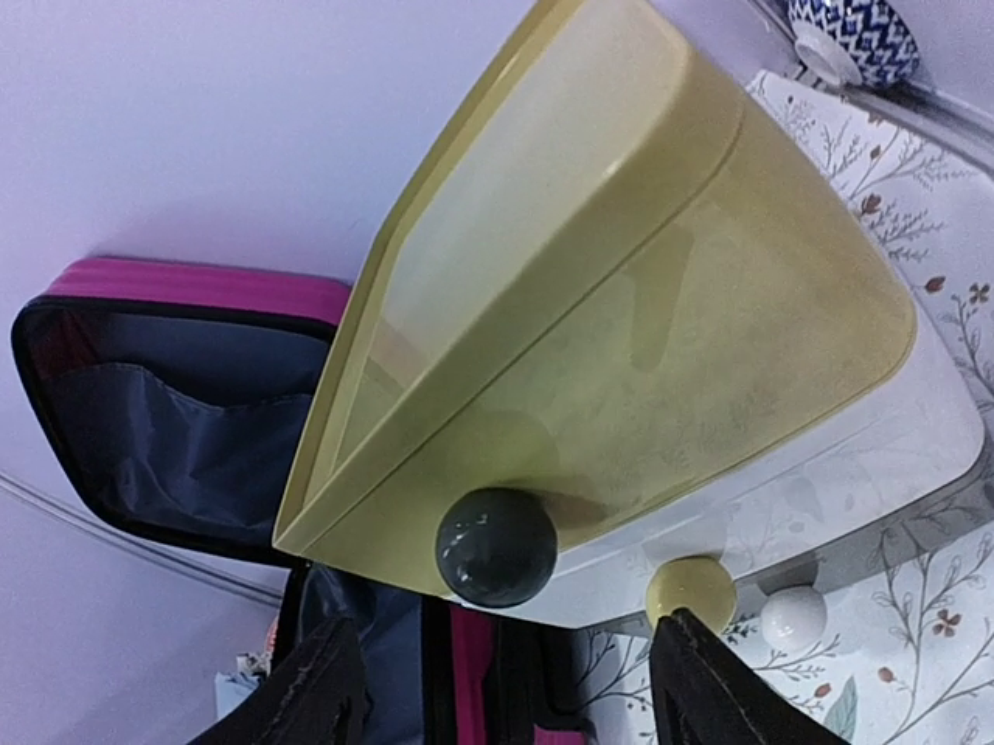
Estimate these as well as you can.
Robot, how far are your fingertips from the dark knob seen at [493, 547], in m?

The dark knob seen at [493, 547] is 0.02 metres away.

